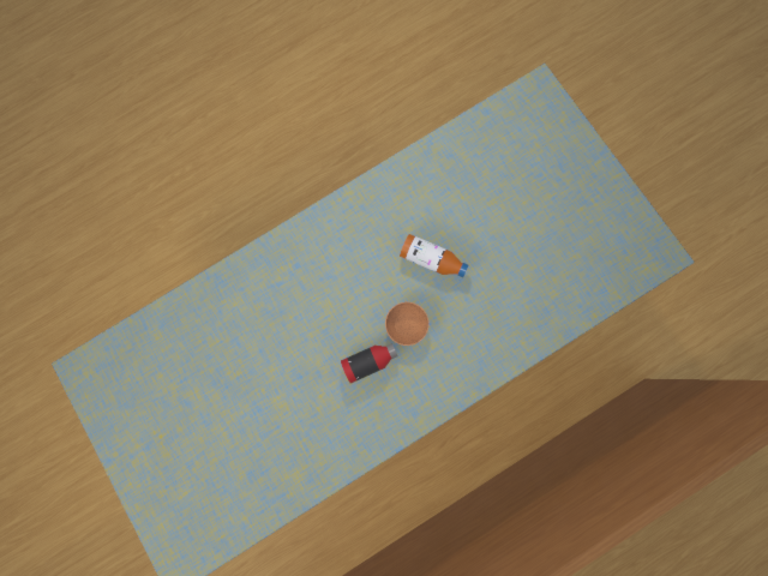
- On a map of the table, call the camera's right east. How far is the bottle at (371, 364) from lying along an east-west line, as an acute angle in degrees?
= 24
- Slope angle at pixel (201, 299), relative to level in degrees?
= 0
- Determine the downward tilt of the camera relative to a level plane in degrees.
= 80
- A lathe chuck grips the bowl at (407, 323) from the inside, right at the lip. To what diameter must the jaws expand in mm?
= 86
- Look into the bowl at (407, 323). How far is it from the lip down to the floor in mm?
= 30
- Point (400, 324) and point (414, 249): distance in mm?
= 163
